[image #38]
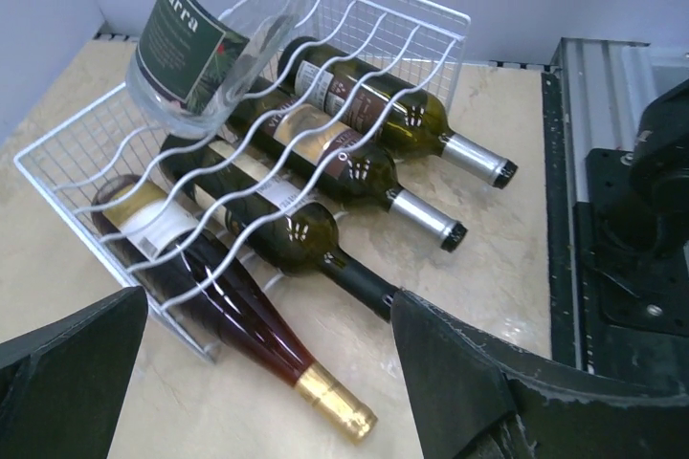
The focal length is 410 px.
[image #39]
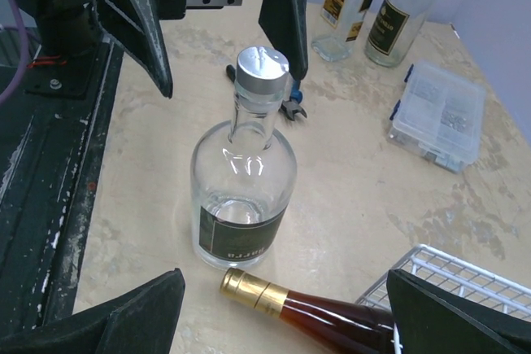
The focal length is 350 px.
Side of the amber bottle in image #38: left.
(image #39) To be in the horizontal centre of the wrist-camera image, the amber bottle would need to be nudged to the left.
